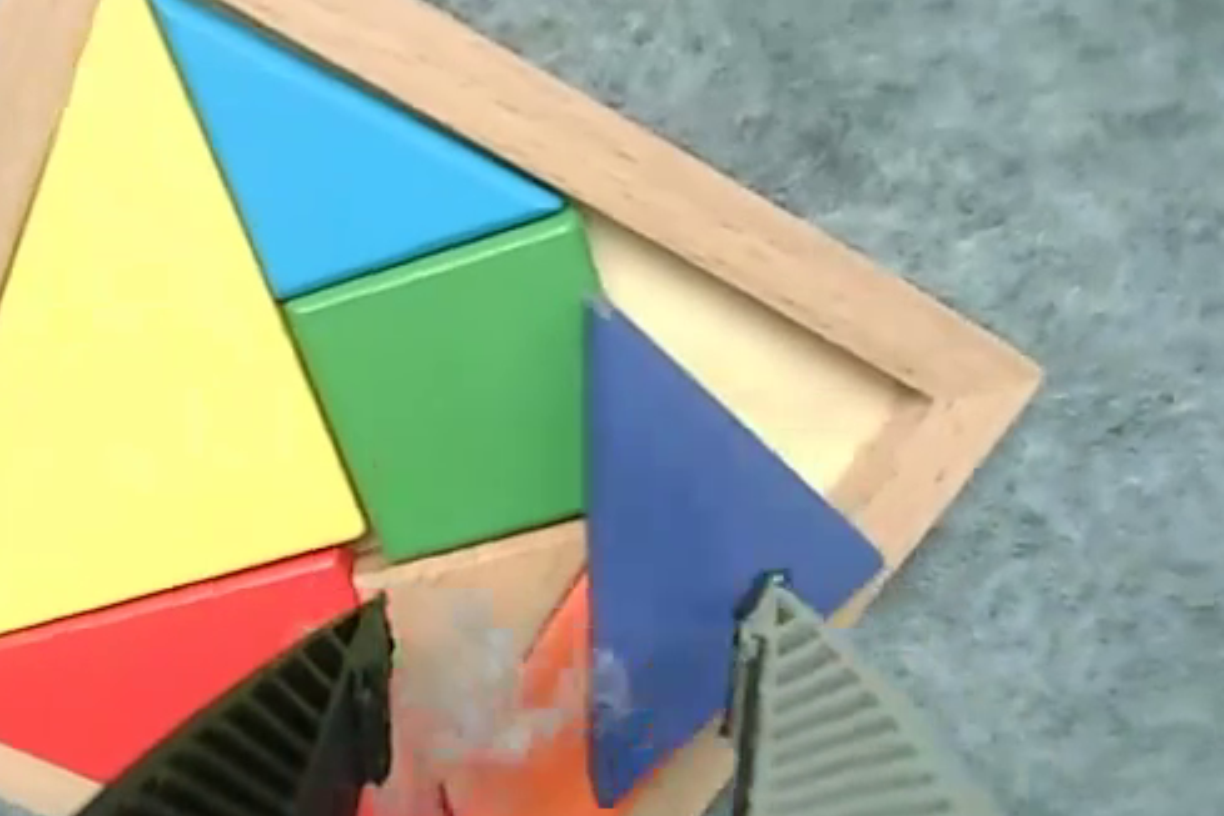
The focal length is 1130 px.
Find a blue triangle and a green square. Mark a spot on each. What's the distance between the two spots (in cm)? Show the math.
Blue triangle: at (349, 191), depth ≈ 12.4 cm
Green square: at (444, 356), depth ≈ 13.1 cm
Gap in the image plane ≈ 2.0 cm
Depth gap = 13.1 − 12.4 = 0.7 cm
Distance = √(gap in the image plane² + depth gap²) = √(2.0² + 0.7²) = 2.1 cm
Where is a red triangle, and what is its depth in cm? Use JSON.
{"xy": [83, 692], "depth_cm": 14.9}
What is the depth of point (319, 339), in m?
0.130
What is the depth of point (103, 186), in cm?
12.4
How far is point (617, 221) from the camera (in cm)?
12.6
